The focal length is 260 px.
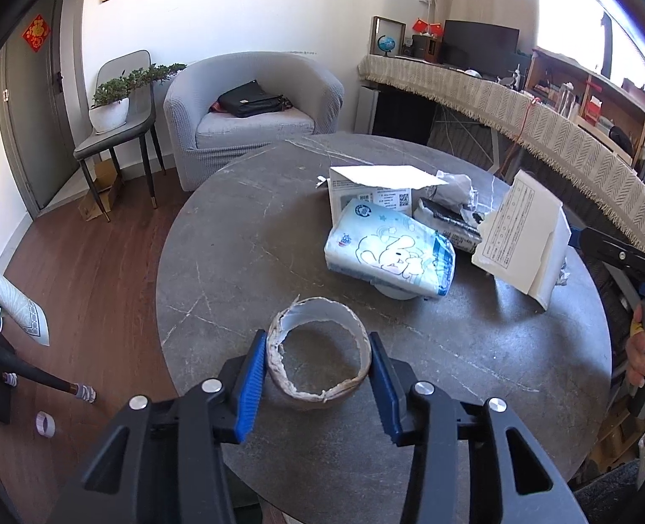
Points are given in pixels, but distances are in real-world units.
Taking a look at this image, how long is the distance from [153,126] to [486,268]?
5.182ft

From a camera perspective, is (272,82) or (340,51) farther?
(340,51)

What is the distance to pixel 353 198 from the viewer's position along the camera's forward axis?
173 mm

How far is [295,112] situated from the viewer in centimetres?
102.6

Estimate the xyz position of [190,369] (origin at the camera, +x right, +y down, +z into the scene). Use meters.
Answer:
(-0.068, 0.055, 0.113)

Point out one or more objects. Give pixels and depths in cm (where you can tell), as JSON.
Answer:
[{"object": "open white box", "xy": [372, 189]}, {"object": "tissue pack", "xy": [389, 256], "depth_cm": 14.3}, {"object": "table", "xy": [243, 229], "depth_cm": 19.2}, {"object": "torn cardboard tape ring", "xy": [318, 358]}]

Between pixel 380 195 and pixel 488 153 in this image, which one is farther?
pixel 488 153

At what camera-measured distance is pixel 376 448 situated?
0.311 ft

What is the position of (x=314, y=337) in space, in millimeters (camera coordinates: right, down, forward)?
(-4, 40, 135)

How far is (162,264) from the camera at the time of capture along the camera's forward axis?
159mm

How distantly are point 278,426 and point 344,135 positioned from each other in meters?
0.386

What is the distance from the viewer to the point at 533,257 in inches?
5.37

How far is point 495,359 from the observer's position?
12.9cm

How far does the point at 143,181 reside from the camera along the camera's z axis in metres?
1.263

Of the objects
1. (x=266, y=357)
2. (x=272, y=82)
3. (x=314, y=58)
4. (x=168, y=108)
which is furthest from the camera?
(x=314, y=58)

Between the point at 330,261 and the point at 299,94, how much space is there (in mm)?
1167

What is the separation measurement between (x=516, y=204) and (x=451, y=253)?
2.37 inches

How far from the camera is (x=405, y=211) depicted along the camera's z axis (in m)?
0.211
